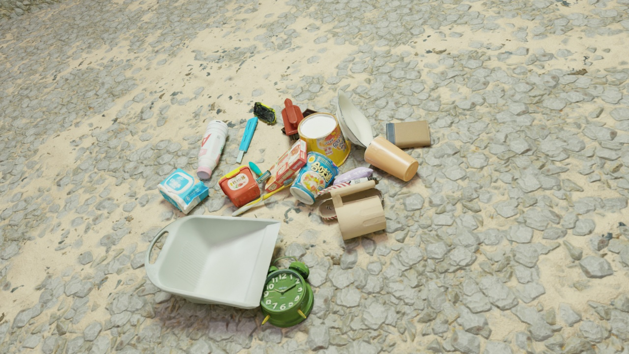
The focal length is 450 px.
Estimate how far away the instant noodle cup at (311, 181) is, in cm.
114.5
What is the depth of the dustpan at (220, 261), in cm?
100.4
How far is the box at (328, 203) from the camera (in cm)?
109.2
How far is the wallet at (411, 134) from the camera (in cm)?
121.7
